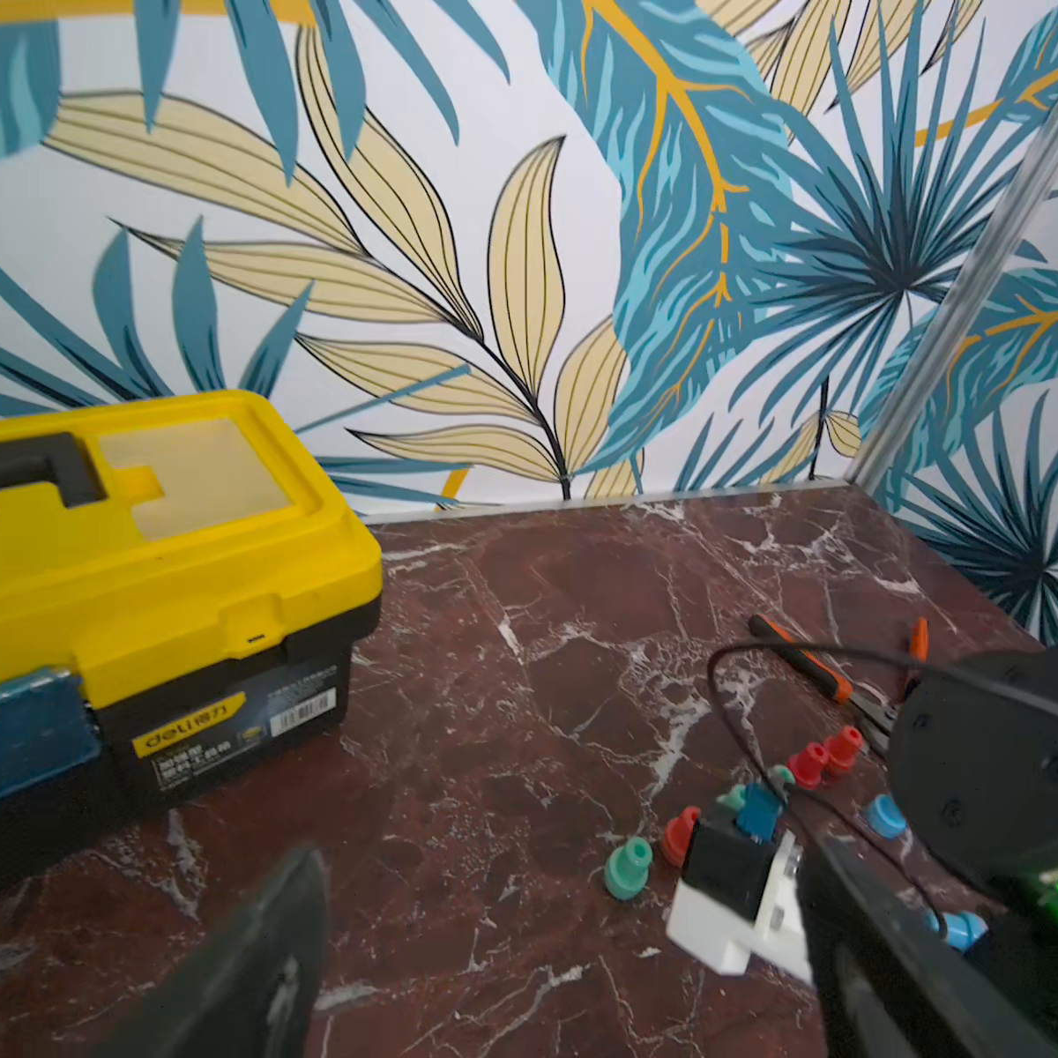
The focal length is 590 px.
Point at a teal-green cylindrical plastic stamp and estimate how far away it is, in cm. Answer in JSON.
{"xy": [628, 865], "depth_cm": 37.0}
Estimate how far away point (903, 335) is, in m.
0.83
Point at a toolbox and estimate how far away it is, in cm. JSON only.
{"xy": [46, 614], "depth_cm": 24.0}
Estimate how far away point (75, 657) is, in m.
0.25
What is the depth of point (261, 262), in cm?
45.8
